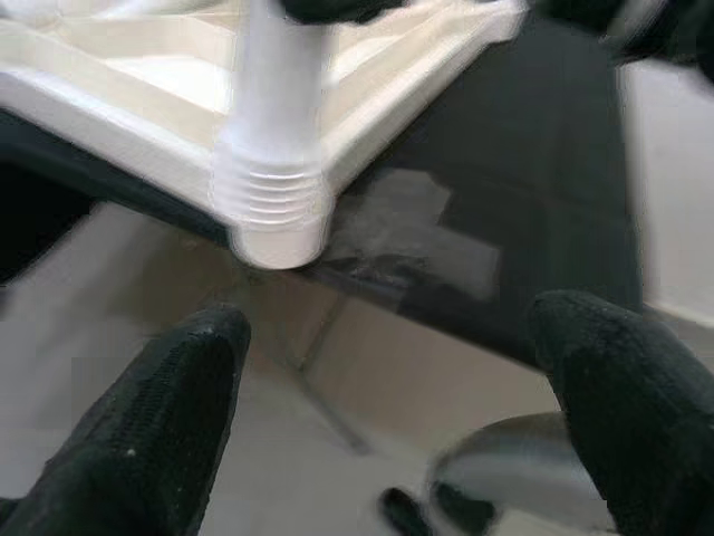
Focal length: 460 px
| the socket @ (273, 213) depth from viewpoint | 25.7 cm |
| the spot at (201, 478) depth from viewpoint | 7.7 cm |
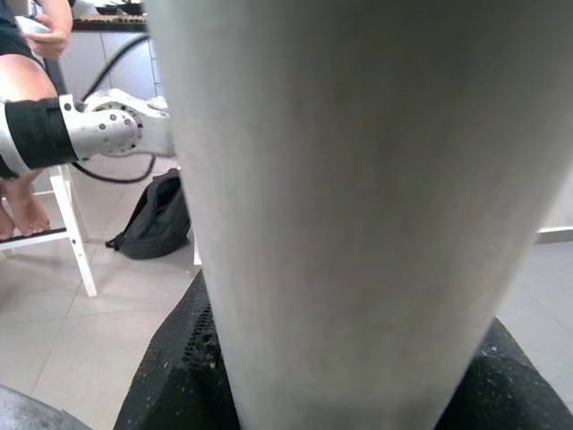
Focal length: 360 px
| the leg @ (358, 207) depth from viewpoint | 4.2 cm |
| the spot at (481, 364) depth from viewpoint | 6.3 cm |
